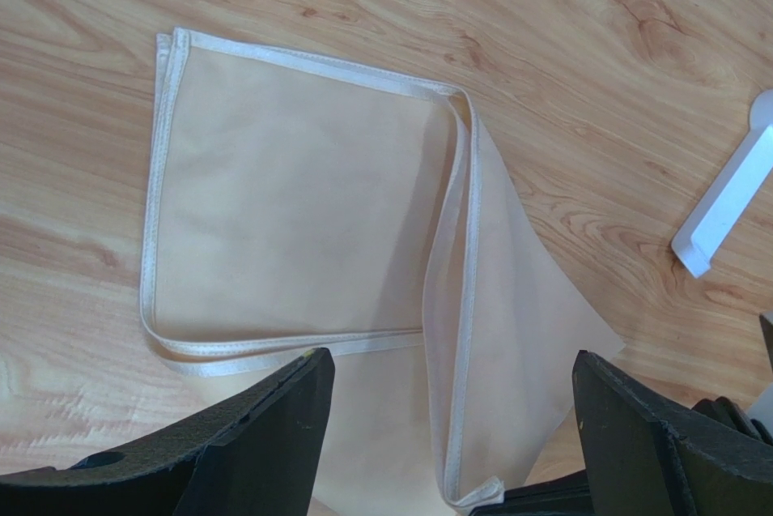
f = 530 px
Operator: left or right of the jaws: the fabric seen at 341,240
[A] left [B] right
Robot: A
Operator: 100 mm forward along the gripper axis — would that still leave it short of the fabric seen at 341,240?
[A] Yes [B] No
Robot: A
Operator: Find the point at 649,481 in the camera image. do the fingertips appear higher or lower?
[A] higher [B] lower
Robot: A
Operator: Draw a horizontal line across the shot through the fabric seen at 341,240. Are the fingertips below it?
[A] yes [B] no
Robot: A
